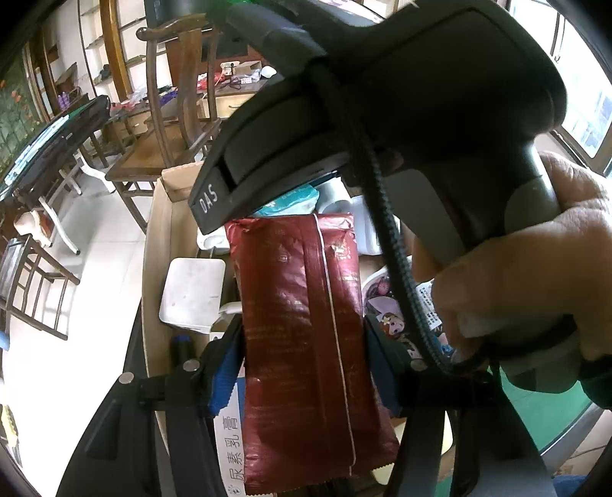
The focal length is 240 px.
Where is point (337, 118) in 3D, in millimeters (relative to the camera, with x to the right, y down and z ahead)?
(7, -28, 41)

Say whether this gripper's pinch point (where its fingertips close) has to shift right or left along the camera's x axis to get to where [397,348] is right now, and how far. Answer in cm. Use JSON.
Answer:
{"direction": "right", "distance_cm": 3.7}

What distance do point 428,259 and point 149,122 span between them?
154.5cm

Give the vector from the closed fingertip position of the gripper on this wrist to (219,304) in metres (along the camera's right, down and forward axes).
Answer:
(-0.055, -0.004, 0.012)

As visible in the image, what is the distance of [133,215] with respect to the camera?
2.960ft

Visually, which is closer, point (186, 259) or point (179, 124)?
point (186, 259)

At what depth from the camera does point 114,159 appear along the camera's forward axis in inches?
59.54

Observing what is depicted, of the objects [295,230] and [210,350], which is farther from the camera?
[295,230]

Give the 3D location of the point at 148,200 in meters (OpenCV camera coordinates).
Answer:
(-0.977, -0.355, 1.197)

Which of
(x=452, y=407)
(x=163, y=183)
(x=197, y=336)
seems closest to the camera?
(x=452, y=407)

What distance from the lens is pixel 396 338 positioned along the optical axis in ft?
0.428

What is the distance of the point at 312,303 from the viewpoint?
0.357ft

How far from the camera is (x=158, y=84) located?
154.1cm

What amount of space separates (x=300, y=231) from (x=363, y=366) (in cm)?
7.5

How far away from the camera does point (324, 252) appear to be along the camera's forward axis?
12.1 cm

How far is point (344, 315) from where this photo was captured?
0.349 feet

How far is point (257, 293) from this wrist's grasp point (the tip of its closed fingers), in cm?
3.6

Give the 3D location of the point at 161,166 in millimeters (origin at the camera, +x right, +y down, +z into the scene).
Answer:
(-523, -330, 689)

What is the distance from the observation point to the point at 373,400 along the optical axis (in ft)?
0.287

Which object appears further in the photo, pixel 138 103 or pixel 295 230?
pixel 138 103

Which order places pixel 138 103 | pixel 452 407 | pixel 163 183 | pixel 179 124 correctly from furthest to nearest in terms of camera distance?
pixel 138 103
pixel 179 124
pixel 163 183
pixel 452 407

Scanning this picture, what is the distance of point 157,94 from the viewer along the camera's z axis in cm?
44.5

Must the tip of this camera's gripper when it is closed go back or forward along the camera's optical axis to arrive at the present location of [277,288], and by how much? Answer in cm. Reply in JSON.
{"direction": "back", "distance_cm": 2.0}

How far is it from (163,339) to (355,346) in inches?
4.92

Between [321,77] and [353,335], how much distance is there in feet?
0.325

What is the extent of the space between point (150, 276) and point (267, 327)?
0.344ft

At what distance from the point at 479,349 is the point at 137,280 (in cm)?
128.9
